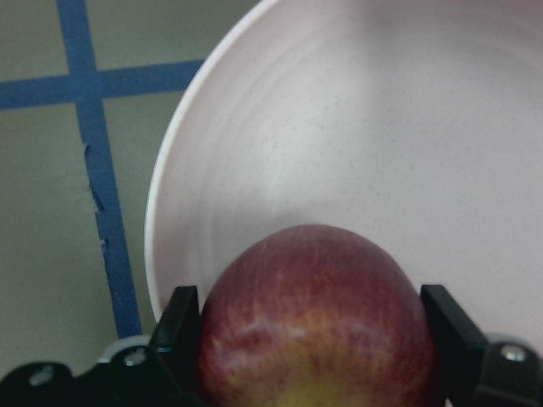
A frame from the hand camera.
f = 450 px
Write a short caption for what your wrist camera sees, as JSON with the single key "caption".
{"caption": "A gripper around a red and yellow fruit over a pale round dish, beside blue tape lines"}
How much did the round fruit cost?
Can't tell from the photo.
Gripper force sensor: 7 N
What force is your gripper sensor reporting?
My gripper force sensor reads 7 N.
how far is the plate at (x=394, y=140) from pixel (x=207, y=53) in real life
[cm]
7.4 centimetres.
What's the distance from my viewpoint to pixel (x=207, y=53)? [cm]
16.1 centimetres.
How far does the camera sit from the plate at (x=394, y=140)? [cm]
16.5 centimetres.
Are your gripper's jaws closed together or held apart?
Held apart.
I'd like the distance from the camera to pixel (x=56, y=316). [cm]
18.4 centimetres.
